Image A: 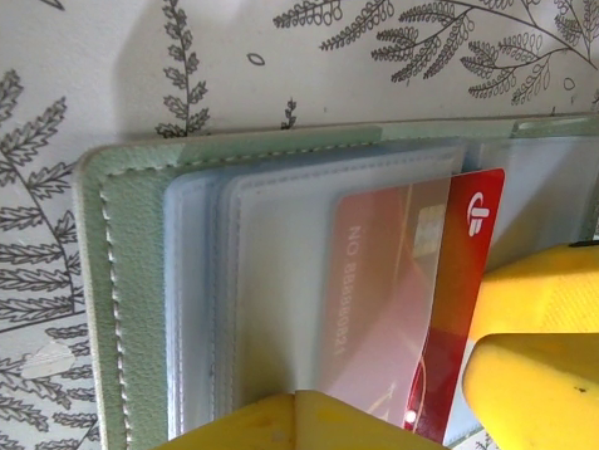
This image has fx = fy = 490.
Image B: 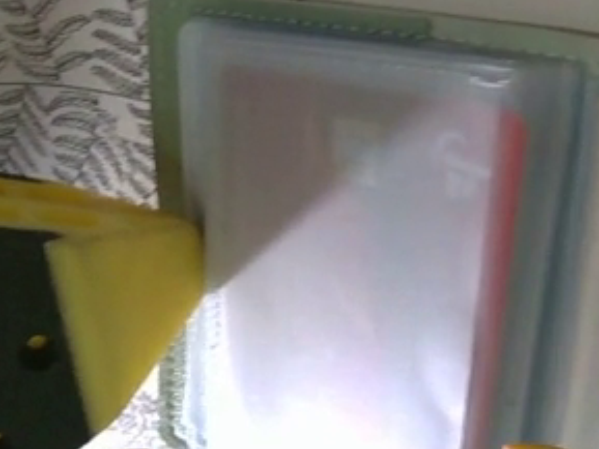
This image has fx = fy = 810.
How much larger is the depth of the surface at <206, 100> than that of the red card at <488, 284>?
That's about 25 millimeters.
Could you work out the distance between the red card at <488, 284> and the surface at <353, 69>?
About 40 millimeters.
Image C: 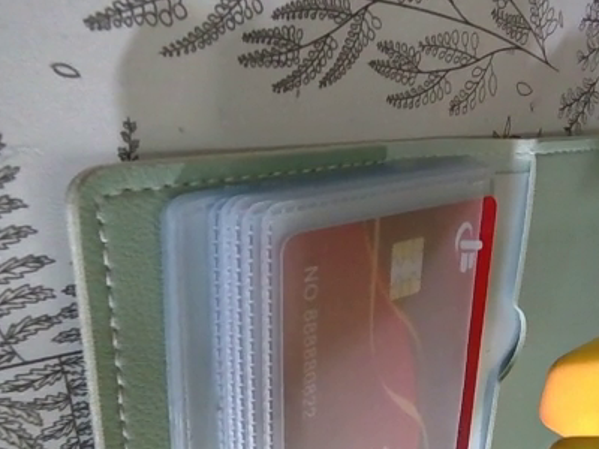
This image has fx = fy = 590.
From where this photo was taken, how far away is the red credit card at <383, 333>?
104 millimeters.
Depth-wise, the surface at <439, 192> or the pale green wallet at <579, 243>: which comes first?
The closer one is the surface at <439, 192>.
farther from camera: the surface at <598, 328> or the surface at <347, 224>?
I think the surface at <598, 328>.
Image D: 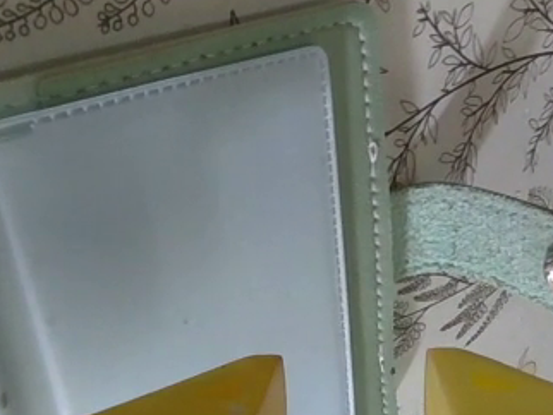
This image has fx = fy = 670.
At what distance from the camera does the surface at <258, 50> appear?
It's roughly 103 millimeters from the lens.
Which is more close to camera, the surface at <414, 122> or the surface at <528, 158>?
The surface at <414, 122> is the nearer one.
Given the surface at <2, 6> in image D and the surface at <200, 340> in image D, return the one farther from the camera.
The surface at <200, 340> in image D.
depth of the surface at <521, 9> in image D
149 millimeters or so.
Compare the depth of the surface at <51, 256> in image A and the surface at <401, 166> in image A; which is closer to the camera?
The surface at <51, 256> in image A is the nearer one.
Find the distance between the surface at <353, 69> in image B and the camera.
Looks like 127 millimeters.
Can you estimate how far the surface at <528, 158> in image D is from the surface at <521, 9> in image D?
40 millimeters or so.
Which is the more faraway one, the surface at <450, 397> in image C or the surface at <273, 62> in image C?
That's the surface at <450, 397> in image C.
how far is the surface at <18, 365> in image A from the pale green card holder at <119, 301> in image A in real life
That's roughly 17 millimeters.
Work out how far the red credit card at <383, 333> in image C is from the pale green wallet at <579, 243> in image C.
approx 83 millimeters
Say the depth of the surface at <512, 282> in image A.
Depth: 127 millimeters.
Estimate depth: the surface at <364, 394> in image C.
Roughly 105 millimeters from the viewpoint.
